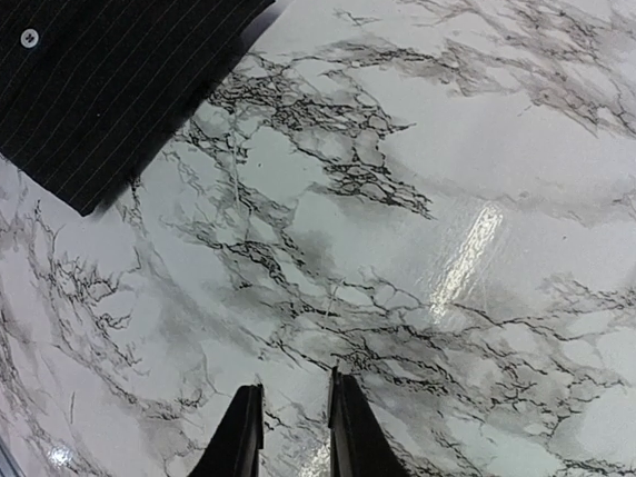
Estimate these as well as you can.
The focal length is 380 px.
The white button at (29,38) has a depth from the camera of 17.6 centimetres.
The fingertips would come level with the striped cloth at (136,21) after a forward move of 18.3 centimetres.
Looking through the wrist camera, the vertical separation between the gripper's forward line and the white button at (29,38) is 9.9 centimetres up.
Measured against the claw, the white button at (29,38) lies left.
Relative to the jaws, the side-to-side position of the striped cloth at (136,21) is 9.3 centimetres to the left.
